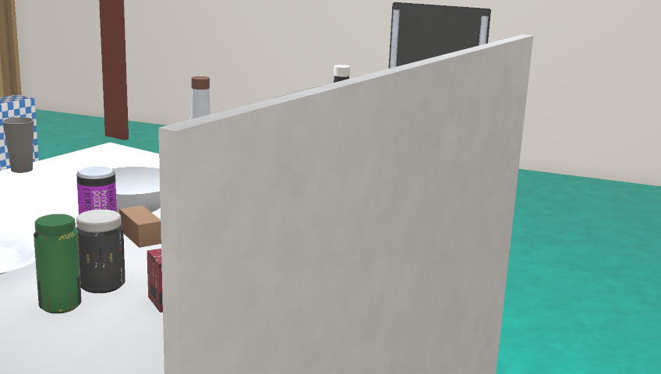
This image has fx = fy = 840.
<question>Tell me the distance from the camera to the cup at (x=19, y=142). Measure in m.</question>
<answer>About 1.84 m from the camera.</answer>
<question>Tell me the distance from the camera to the box at (x=140, y=226). Measure in m.</question>
<answer>About 1.47 m from the camera.</answer>
<question>Tell me the distance from the camera to the jar at (x=100, y=251). Measure in m.</question>
<answer>About 1.27 m from the camera.</answer>
